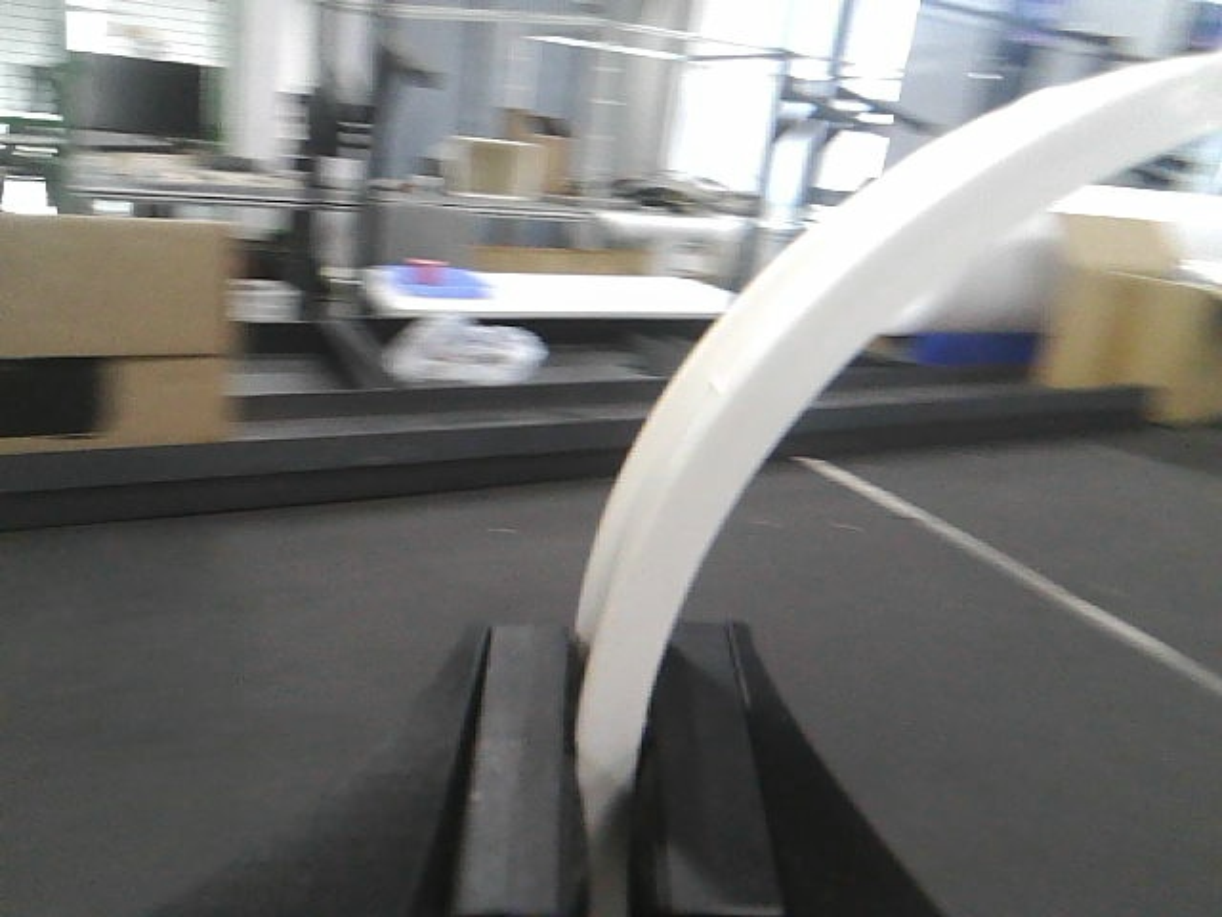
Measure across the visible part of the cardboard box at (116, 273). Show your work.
True size ~ 13.1 cm
Endpoints: (116, 218), (116, 354)
Apparent size = 354 - 218 = 136 px
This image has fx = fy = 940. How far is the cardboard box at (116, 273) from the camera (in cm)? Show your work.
Depth = focal length * true size / apparent size = 940 * 13.1 / 136 = 90.5 cm
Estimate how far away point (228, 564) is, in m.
0.866
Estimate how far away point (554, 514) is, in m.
1.026
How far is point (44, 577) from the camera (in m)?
0.815
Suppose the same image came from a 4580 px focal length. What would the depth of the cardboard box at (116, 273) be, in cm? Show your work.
Depth = focal length * true size / apparent size = 4580 * 13.1 / 136 = 441.2 cm
